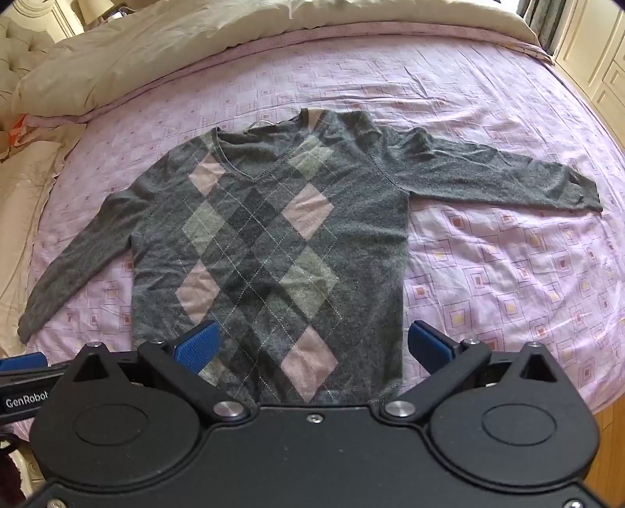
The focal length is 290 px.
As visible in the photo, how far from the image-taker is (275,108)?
49.4 cm

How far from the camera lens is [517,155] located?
0.401 m

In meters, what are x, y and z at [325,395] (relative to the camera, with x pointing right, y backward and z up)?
(0.010, -0.308, -0.159)

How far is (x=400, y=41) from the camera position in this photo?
0.576 m

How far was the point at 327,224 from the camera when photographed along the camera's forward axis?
381mm

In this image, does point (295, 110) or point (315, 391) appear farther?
point (295, 110)

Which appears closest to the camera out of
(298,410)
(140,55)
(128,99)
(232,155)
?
(298,410)

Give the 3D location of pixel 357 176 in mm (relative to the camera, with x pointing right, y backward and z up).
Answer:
(59, -407, 113)

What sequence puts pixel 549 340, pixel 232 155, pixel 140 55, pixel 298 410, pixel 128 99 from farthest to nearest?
1. pixel 128 99
2. pixel 140 55
3. pixel 232 155
4. pixel 549 340
5. pixel 298 410

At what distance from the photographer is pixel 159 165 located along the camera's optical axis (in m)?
0.462

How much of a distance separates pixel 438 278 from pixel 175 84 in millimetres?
750

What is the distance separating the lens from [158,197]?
1.418 ft

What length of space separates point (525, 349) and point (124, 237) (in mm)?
517

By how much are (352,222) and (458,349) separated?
298 mm

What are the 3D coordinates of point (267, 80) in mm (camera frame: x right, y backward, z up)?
(-104, -542, 377)

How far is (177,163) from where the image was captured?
0.455m

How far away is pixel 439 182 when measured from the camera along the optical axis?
0.392m

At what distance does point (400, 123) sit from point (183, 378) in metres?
0.497

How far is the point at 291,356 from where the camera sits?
0.321 metres

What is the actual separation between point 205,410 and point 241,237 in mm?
345

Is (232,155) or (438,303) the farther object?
(232,155)

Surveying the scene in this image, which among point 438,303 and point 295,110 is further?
point 295,110

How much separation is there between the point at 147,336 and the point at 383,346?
309 millimetres
